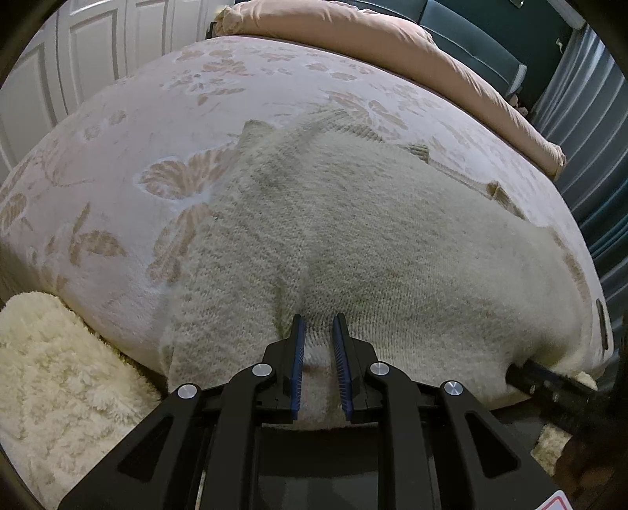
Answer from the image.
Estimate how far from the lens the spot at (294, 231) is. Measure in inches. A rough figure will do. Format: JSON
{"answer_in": 5}
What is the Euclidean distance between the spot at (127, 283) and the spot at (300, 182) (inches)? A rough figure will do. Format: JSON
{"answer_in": 5}
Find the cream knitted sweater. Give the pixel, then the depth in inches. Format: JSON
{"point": [354, 235], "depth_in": 6}
